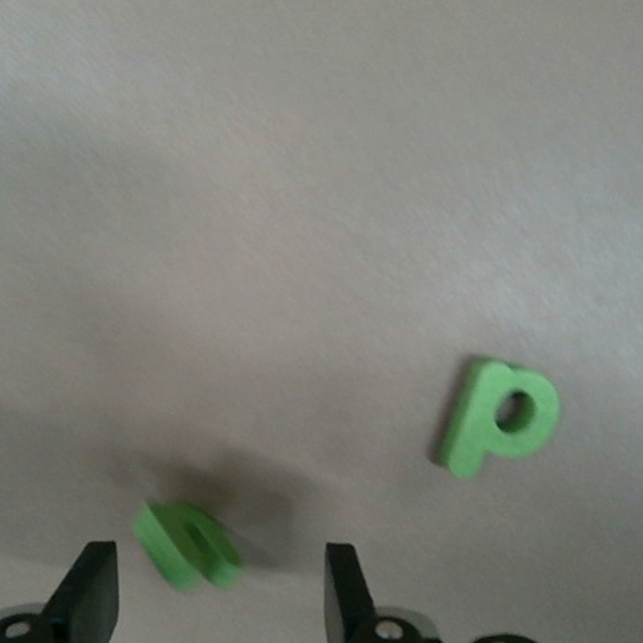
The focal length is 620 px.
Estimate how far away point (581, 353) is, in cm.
16.4
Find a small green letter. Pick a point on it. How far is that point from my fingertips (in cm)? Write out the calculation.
Where the fingertips would meet: pixel (218, 596), depth ≈ 16.4 cm
Small green letter: pixel (477, 435), depth ≈ 16.0 cm
Forward = object depth − fingertip depth = 16.0 − 16.4 = -0.4 cm
Right of the fingertips ≈ 6.7 cm
Down from the fingertips ≈ -4.4 cm
Distance = √(forward² + right² + down²) = √((-0.4)² + 6.7² + (-4.4)²) = 8.0 cm
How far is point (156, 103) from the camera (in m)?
0.15
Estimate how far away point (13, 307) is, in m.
0.16
